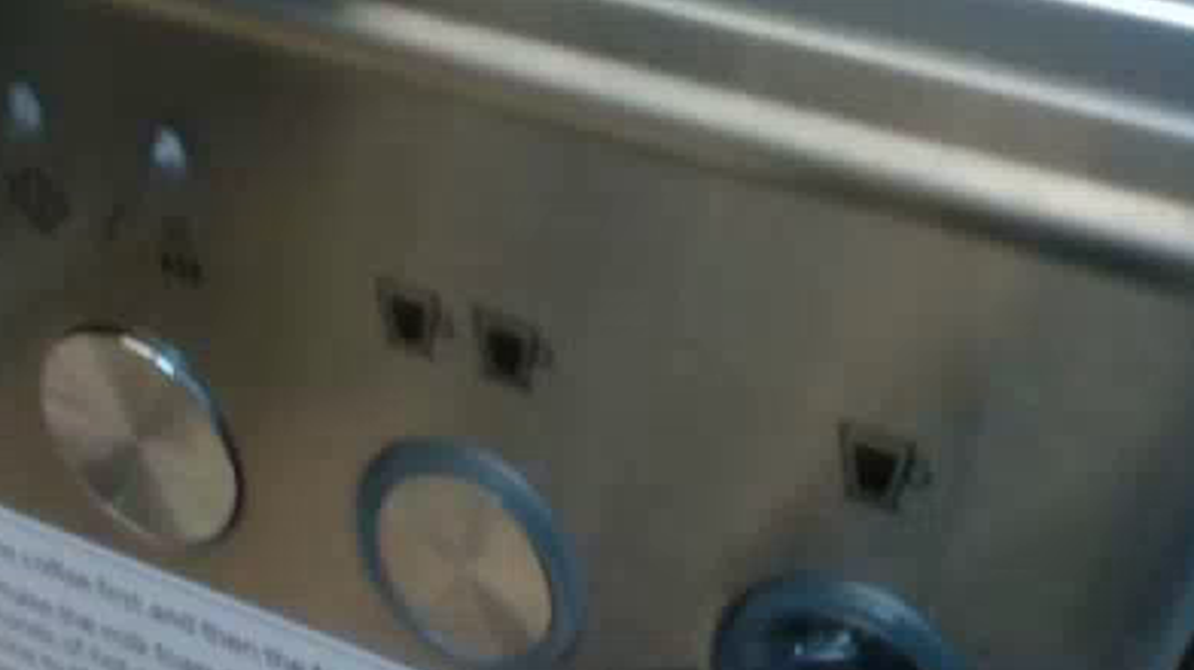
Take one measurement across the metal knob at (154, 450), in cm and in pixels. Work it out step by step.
Physical size ≈ 1.9 cm
Edge pixels: (69, 336), (219, 536)
Apparent size = √((219 − 69)² + (536 − 336)²) = 250 px
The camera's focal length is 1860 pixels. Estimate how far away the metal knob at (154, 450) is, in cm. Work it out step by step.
Distance = focal length × physical size / apparent size = 1860 × 1.9 / 250 = 14.1 cm
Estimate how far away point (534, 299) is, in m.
0.121
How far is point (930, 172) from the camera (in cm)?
10.5
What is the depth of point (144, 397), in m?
0.143
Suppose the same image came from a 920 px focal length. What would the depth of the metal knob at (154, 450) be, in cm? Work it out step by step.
Distance = focal length × physical size / apparent size = 920 × 1.9 / 250 = 7.0 cm
